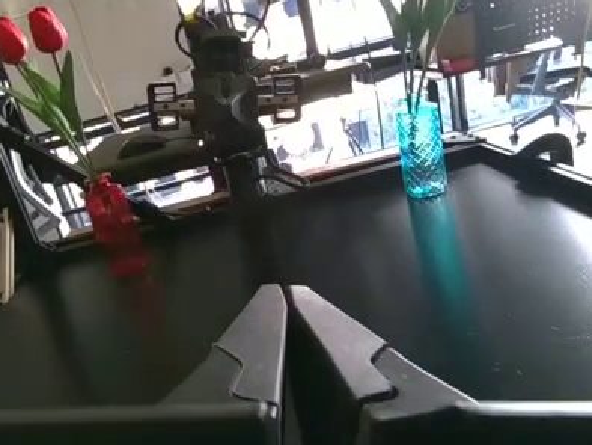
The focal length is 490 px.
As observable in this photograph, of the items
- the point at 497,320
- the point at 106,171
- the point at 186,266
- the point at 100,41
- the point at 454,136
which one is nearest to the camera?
the point at 497,320

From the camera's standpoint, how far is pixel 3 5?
2867 mm

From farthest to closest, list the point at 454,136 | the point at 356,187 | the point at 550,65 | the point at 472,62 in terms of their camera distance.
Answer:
the point at 550,65, the point at 472,62, the point at 454,136, the point at 356,187

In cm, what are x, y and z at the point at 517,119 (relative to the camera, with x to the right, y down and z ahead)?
(157.0, -73.4, 365.9)

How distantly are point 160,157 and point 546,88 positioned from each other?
126.98 inches

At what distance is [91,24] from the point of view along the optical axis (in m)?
2.95

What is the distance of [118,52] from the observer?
3.02 m

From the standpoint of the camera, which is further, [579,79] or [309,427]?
[579,79]

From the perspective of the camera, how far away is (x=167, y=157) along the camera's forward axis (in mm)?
1114

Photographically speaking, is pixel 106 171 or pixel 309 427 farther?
pixel 106 171

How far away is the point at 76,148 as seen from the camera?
59.6cm

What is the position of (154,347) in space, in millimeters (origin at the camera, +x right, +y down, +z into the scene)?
(-134, 118, 450)

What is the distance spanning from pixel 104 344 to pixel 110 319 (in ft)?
0.18

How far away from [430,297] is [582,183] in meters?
0.26

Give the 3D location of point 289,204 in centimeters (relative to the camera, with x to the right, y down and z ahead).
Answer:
(-1.2, -2.8, 76.6)

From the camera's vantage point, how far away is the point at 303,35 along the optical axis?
5.021ft

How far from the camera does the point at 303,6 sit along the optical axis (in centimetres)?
140.0

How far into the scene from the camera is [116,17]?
2.98 m

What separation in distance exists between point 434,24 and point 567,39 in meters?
2.13

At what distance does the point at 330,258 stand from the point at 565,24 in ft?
7.57

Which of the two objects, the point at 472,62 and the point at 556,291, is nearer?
the point at 556,291

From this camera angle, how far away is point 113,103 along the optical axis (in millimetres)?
3099

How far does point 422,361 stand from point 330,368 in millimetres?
315
